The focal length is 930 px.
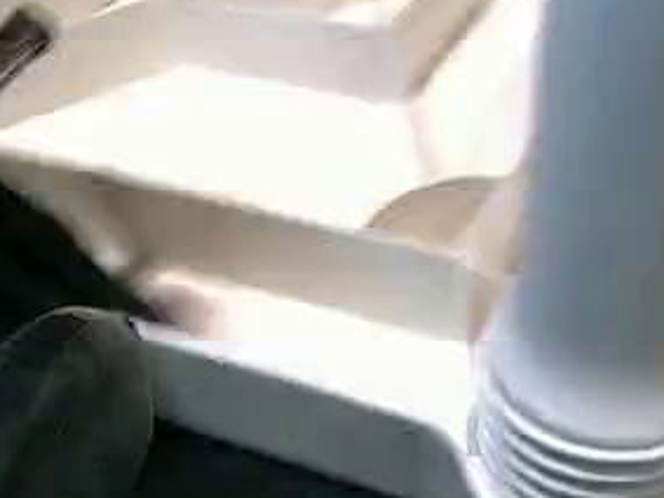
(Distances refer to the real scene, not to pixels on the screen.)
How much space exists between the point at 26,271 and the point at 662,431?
0.16 m

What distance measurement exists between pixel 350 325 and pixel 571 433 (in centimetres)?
10.7

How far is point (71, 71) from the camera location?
381 mm

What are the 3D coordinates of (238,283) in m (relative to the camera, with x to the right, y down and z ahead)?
(-0.030, 0.011, 0.291)

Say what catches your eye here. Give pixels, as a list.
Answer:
- upright leg (662, 76)

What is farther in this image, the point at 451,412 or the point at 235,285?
the point at 235,285

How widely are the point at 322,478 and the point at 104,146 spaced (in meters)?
0.16

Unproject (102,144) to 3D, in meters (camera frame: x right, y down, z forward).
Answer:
(-0.086, -0.039, 0.353)

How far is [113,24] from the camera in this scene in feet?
1.28

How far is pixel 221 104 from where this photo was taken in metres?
0.38

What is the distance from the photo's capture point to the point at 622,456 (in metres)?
0.17

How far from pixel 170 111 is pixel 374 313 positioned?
14.7 centimetres

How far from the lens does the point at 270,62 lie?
0.39m

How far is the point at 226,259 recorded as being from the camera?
287 millimetres

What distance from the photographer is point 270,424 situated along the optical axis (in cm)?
24.2

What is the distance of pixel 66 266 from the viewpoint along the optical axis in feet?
0.81
